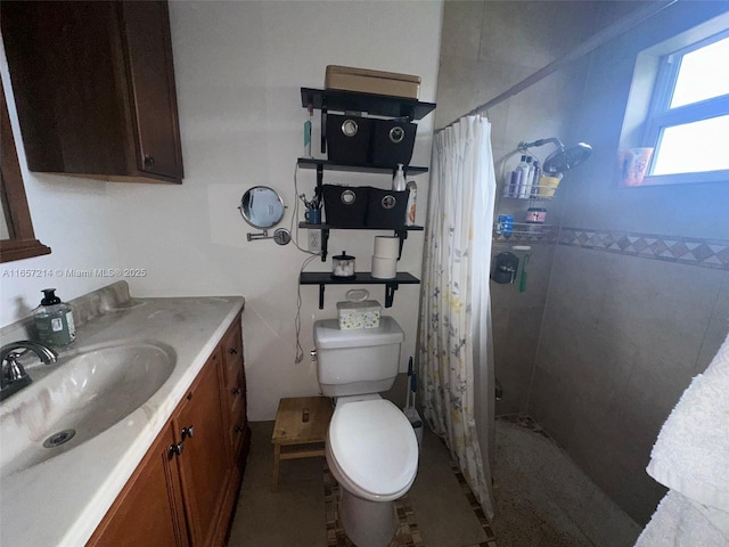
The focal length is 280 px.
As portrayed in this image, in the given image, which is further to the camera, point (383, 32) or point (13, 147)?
point (383, 32)

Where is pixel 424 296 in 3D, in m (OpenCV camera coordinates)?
(0.36, 0.14, 1.67)

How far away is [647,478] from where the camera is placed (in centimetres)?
125

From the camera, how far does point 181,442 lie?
2.66ft

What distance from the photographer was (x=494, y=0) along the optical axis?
4.67 ft

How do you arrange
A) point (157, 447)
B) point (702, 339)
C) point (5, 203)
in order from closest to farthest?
point (157, 447) → point (5, 203) → point (702, 339)

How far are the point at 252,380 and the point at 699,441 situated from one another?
1.75 metres

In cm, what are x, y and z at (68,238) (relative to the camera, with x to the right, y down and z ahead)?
(-116, -14, 111)

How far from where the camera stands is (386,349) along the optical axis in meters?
1.46

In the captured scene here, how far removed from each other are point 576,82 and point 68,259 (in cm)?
262

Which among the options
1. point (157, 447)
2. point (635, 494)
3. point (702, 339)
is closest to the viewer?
point (157, 447)

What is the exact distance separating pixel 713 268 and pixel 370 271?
55.6 inches

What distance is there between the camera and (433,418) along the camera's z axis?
1.75m

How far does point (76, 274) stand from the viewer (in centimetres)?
114

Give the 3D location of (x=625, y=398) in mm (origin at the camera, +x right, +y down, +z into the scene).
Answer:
(1265, 604, 1359)

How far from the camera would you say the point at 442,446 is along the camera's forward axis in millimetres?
1700

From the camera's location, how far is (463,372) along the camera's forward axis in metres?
1.30

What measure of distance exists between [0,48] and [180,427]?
1.28 meters

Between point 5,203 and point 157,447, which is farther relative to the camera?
point 5,203

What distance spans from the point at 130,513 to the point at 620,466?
197 cm

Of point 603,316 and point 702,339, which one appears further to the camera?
point 603,316

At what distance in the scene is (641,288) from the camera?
1.30m

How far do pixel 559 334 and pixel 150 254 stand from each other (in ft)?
7.71
